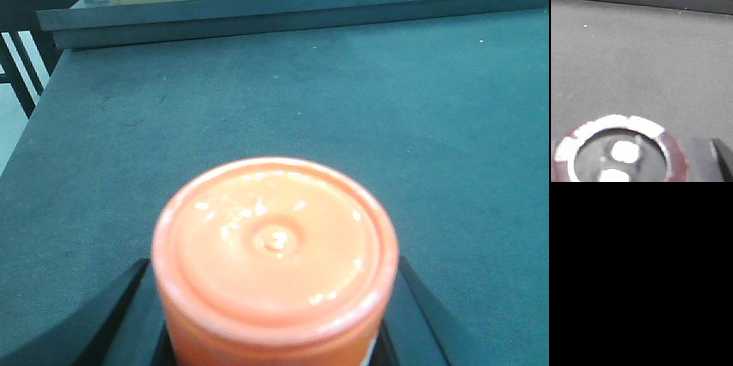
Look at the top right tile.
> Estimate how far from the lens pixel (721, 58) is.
Maybe 765 millimeters.
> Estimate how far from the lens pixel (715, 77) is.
Maybe 717 millimeters.
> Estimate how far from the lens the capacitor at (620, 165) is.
Maybe 91 millimeters.
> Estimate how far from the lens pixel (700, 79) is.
Maybe 707 millimeters.
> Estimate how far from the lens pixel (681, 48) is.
Maybe 774 millimeters.
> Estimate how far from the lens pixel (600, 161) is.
Maybe 91 millimeters.
